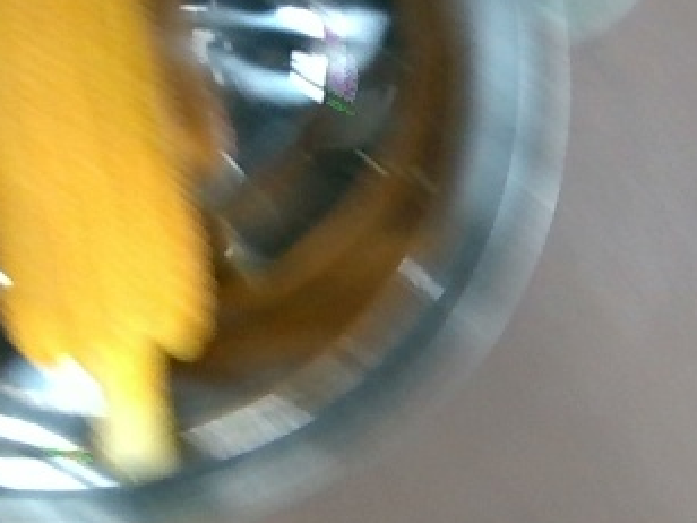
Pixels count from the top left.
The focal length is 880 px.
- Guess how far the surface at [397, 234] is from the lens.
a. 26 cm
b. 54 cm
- a
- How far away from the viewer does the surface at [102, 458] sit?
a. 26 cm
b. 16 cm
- a
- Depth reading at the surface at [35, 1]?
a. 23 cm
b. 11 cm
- a
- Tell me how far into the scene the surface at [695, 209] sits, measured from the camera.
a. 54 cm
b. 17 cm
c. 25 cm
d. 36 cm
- d
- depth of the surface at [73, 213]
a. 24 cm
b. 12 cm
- a
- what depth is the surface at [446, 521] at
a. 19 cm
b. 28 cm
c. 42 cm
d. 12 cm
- c
